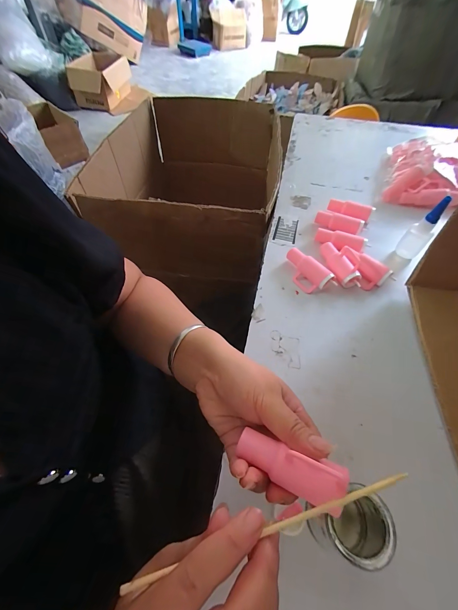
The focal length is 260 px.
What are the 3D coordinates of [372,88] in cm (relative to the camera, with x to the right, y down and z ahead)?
(72.6, -109.5, 134.8)

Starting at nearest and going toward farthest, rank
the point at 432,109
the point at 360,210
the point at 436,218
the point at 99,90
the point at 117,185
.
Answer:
the point at 436,218 < the point at 360,210 < the point at 117,185 < the point at 432,109 < the point at 99,90

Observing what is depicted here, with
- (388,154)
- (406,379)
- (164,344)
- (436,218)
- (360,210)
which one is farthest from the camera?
(388,154)

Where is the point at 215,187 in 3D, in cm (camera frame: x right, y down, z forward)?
(-5.0, -43.7, 98.2)

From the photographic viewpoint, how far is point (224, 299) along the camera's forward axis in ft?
2.247

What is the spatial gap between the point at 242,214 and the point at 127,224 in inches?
9.50

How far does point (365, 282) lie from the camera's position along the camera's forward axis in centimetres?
41.8

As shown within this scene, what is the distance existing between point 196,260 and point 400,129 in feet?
2.154

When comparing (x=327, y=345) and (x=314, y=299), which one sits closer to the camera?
(x=327, y=345)

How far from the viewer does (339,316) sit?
384 mm

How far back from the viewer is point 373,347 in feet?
1.160

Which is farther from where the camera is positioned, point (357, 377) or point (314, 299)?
point (314, 299)

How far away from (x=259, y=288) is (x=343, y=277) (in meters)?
0.128

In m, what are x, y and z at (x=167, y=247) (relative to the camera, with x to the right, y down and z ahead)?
(-0.138, -0.127, 0.587)

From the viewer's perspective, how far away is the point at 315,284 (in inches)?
16.22

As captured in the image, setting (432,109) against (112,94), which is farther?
(112,94)

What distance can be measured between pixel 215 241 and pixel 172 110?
563 mm

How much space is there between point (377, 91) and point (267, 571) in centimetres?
186.1

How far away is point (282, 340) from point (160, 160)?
86.0cm

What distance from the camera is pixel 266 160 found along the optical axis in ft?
2.946

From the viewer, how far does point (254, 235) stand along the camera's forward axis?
0.539m

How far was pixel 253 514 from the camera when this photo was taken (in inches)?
5.89

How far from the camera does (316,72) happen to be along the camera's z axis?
5.355 feet
